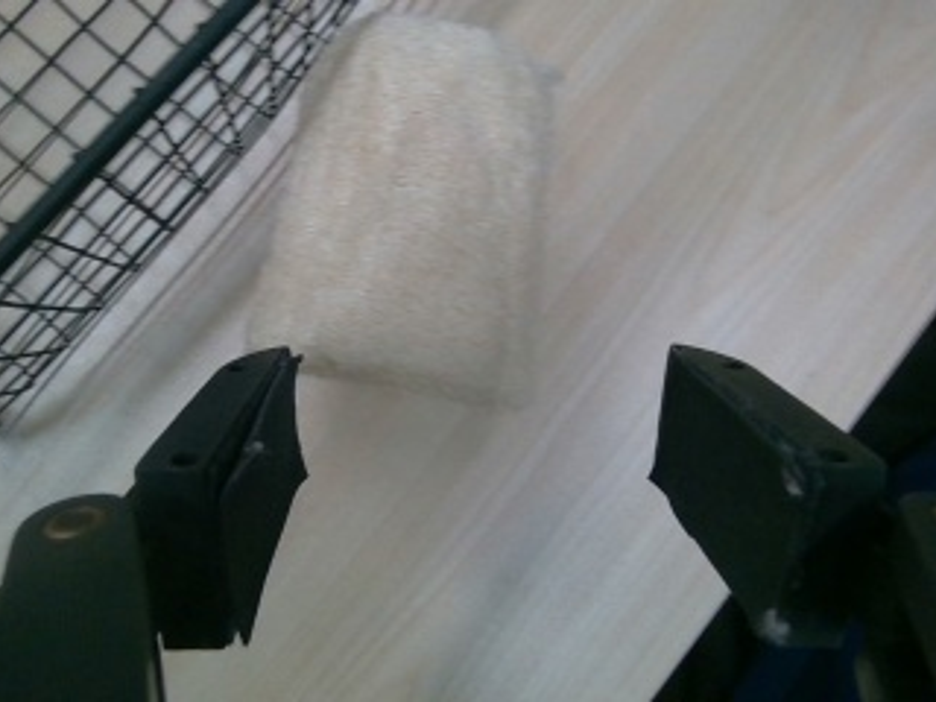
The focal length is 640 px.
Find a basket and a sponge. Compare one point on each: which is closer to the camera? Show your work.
Basket: pixel (27, 127), depth: about 16.2 cm
Sponge: pixel (399, 279), depth: about 12.1 cm
Depths: 12.1 < 16.2
Answer: sponge
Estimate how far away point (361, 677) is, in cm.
18.7
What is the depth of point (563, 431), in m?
0.20
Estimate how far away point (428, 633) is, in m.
0.19
